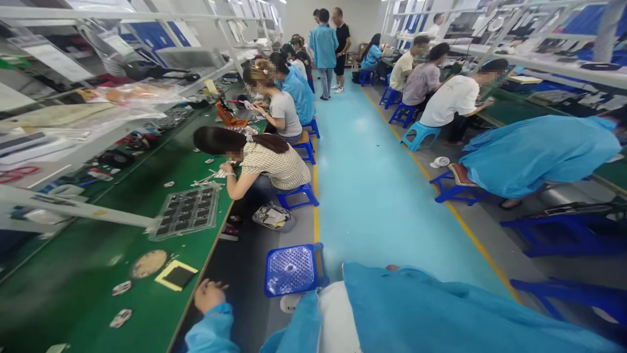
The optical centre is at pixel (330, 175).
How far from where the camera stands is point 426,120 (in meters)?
1.877

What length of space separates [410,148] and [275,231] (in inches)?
83.64

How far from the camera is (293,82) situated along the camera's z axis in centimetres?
158.7

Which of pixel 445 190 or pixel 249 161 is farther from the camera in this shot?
pixel 445 190

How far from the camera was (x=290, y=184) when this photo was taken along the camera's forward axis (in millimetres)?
1011

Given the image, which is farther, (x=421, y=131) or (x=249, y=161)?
(x=421, y=131)

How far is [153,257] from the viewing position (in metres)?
0.630

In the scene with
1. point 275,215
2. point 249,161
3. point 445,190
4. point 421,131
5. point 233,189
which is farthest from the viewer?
point 421,131

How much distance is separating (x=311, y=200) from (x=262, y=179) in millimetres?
532

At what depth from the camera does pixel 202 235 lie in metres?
1.007

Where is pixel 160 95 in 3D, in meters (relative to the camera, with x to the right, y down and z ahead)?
(-0.886, -0.551, 0.793)

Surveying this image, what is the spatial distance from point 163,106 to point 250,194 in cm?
78.9

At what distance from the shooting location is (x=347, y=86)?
4.014 meters

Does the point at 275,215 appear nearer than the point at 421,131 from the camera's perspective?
Yes

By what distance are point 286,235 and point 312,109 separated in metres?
1.957

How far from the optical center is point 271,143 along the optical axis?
0.751 meters

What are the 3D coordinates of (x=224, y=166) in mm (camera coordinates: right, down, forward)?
(-641, -70, 929)

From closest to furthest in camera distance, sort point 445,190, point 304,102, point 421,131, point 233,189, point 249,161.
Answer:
1. point 249,161
2. point 233,189
3. point 445,190
4. point 304,102
5. point 421,131

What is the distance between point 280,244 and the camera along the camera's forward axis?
1349mm

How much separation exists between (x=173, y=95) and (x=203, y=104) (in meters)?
1.049

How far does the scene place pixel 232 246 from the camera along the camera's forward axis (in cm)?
128.8

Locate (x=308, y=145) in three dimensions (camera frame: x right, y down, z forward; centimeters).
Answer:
(-23.4, -44.4, 172.5)

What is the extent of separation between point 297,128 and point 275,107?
32.4 cm
